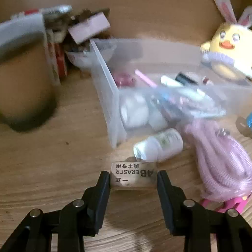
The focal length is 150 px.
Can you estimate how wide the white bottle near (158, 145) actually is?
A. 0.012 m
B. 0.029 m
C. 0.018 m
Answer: B
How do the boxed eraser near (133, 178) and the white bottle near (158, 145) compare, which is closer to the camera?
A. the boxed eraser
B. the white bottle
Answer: A
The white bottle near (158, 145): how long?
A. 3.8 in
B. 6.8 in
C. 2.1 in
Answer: C
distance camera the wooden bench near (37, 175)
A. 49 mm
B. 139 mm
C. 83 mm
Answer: B
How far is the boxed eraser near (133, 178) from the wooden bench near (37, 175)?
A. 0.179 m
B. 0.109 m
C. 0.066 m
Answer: B
